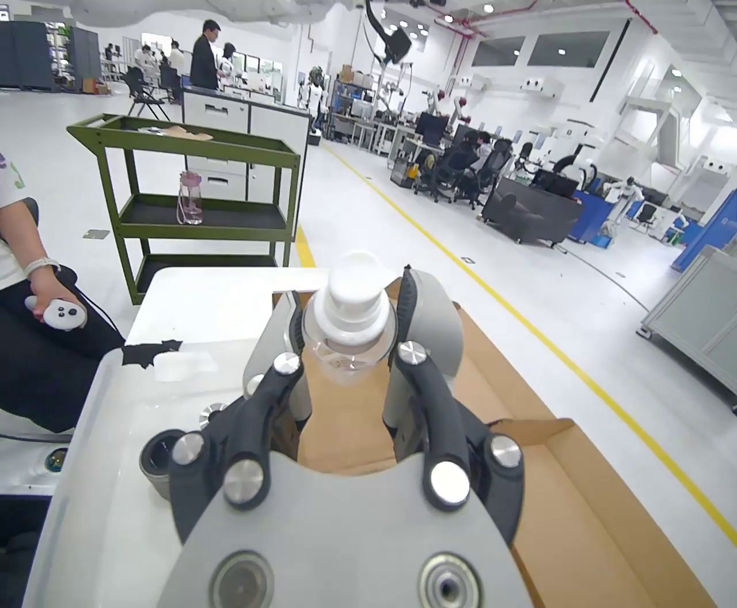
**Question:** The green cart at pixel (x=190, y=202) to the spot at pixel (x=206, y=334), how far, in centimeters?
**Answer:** 87.0 centimeters or so.

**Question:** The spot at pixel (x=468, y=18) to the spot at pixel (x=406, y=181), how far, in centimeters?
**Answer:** 448.1 centimeters or so.

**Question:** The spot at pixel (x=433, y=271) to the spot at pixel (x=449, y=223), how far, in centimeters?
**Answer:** 126.9 centimeters or so.

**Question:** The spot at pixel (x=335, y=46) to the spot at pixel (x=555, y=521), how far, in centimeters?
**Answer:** 676.8 centimeters or so.

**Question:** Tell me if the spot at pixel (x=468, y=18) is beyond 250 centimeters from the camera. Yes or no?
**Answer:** yes

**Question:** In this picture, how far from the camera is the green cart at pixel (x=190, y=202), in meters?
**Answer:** Looks like 1.104 meters.

